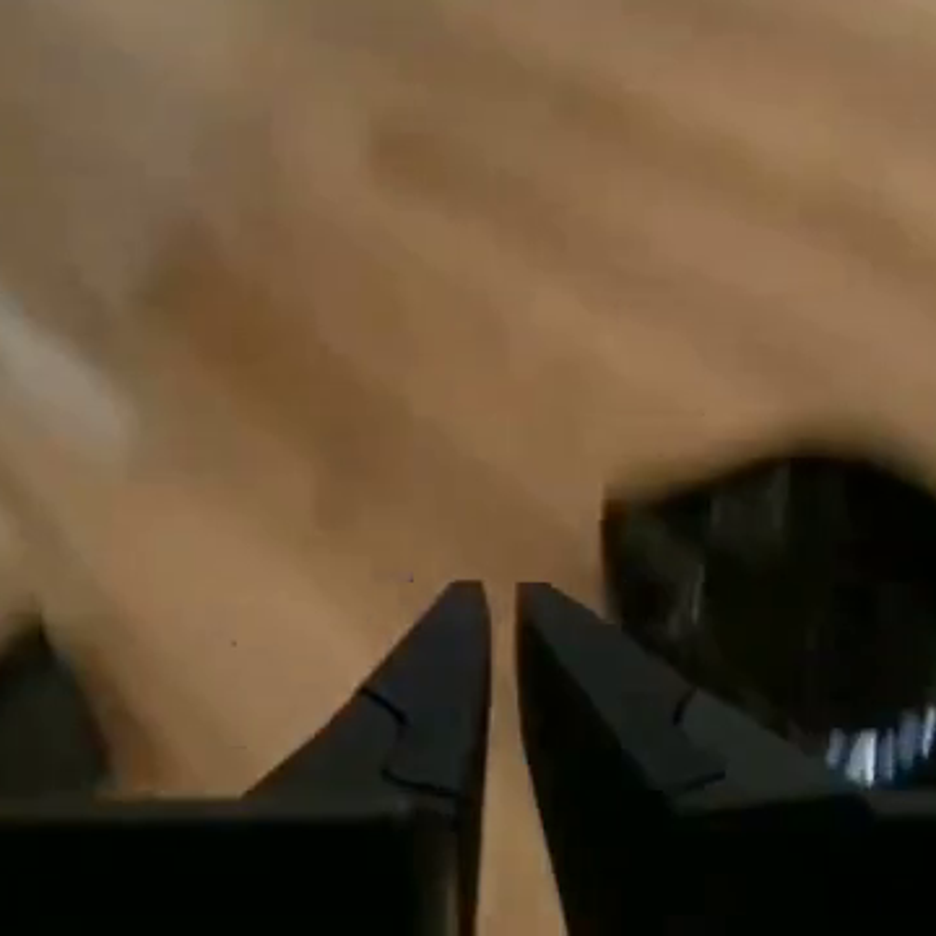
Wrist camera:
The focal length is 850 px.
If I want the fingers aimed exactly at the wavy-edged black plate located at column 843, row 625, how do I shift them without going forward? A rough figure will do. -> Move 9 centimetres to the right and 5 centimetres down.
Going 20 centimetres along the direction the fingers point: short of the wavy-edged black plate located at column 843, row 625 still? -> Nope
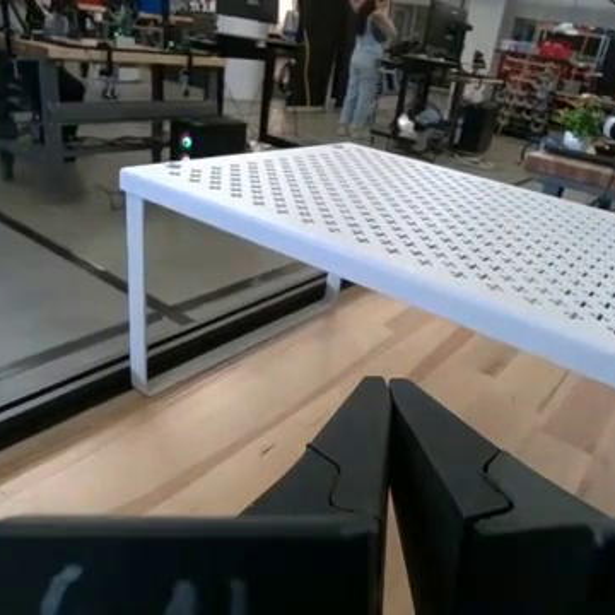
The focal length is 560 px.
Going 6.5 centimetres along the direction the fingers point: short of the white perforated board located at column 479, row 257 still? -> Yep
